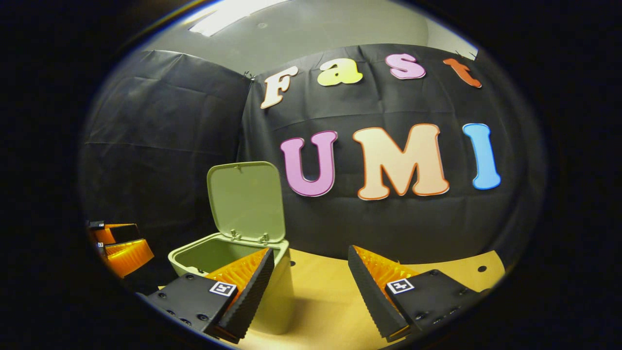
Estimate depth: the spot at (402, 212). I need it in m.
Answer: 0.508 m
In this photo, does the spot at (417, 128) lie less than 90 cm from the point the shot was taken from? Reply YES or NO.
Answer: YES
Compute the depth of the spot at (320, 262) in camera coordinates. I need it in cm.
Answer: 59.0 cm
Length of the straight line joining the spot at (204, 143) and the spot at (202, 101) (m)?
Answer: 0.334 m
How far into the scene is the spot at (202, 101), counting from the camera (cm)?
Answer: 68.7 cm
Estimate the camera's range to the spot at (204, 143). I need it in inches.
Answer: 29.2 in
